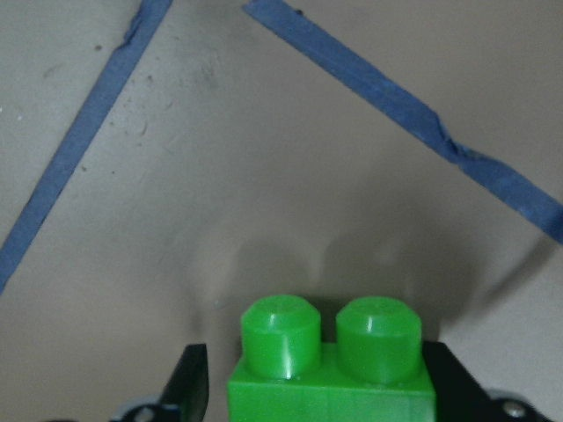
**Question:** What's the distance to the surface at (379, 331) from the camera position?
**Answer:** 0.116 m

**Question:** depth from camera for the surface at (364, 284)
**Answer:** 0.146 m

**Question:** What's the distance from my viewpoint to the surface at (444, 150)?
**Answer:** 0.135 m

**Question:** What's the distance to the surface at (208, 192) from the camera position?
**Answer:** 0.152 m

**Question:** How far is the surface at (121, 310) away from the surface at (65, 52)?
**Answer:** 0.103 m

**Question:** How far from the surface at (444, 150) is the surface at (379, 331)?
**Answer:** 0.063 m

**Question:** Find the depth of the surface at (65, 52).
**Answer:** 0.155 m

